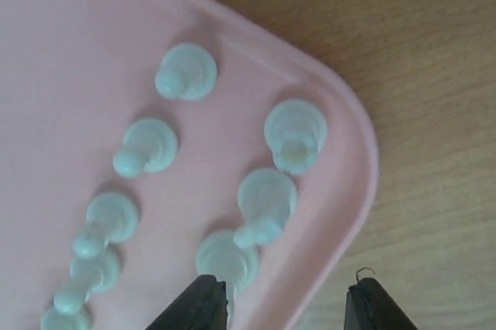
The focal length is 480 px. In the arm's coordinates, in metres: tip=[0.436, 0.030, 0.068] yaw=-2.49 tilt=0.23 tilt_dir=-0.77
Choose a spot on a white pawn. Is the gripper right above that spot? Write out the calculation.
White pawn: pixel (188, 68)
Going straight down, the gripper lands at: (298, 211)
Gap right in the image ≈ -0.031 m
Gap up in the image ≈ 0.043 m
Image right, in the arm's axes = (cos(yaw), sin(yaw)) = (cos(-2.49), sin(-2.49)) = (-0.795, -0.606)
Image up, in the arm's axes = (-sin(yaw), cos(yaw)) = (0.606, -0.795)
Move = gap right × image right + gap up × image up = -0.031 × (-0.795, -0.606) + 0.043 × (0.606, -0.795) = (0.051, -0.015) m
New position = tip + move = (0.436, 0.030) + (0.051, -0.015) = (0.487, 0.015) m
Distance to move = √(0.051² + (-0.015)²) = 0.053 m
Lined up (within 0.02 m)? 0.053 ≥ 0.02, so no
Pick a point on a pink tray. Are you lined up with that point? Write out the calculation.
Pink tray: pixel (34, 30)
Going straight down, the gripper lands at: (298, 211)
Gap right in the image ≈ -0.076 m
Gap up in the image ≈ 0.053 m
Image right, in the arm's axes = (cos(yaw), sin(yaw)) = (cos(-2.49), sin(-2.49)) = (-0.795, -0.606)
Image up, in the arm's axes = (-sin(yaw), cos(yaw)) = (0.606, -0.795)
Move = gap right × image right + gap up × image up = -0.076 × (-0.795, -0.606) + 0.053 × (0.606, -0.795) = (0.093, 0.004) m
New position = tip + move = (0.436, 0.030) + (0.093, 0.004) = (0.529, 0.034) m
Distance to move = √(0.093² + 0.004²) = 0.093 m
Lined up (within 0.02 m)? 0.093 ≥ 0.02, so no
